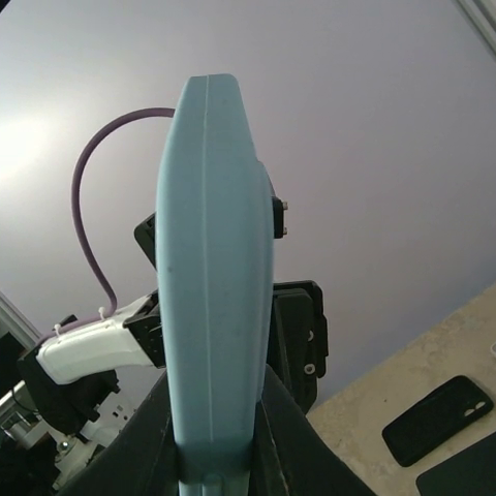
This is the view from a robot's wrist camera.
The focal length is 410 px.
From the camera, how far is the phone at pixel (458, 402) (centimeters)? 55.5 centimeters
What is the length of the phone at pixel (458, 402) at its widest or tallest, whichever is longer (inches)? 5.9 inches
